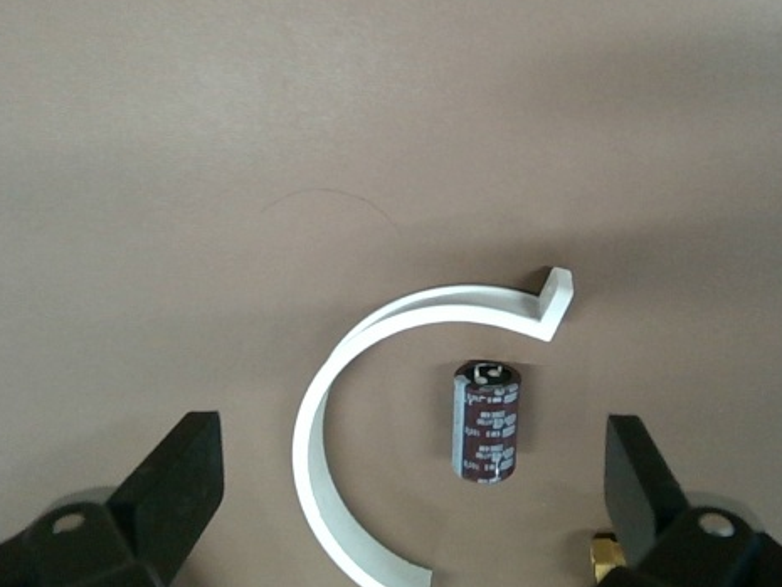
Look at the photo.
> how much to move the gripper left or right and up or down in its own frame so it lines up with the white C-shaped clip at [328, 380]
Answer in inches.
You'd move 1.8 in left and 1.1 in down.
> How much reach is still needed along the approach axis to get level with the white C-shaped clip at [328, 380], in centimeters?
About 12.3 cm along the axis.
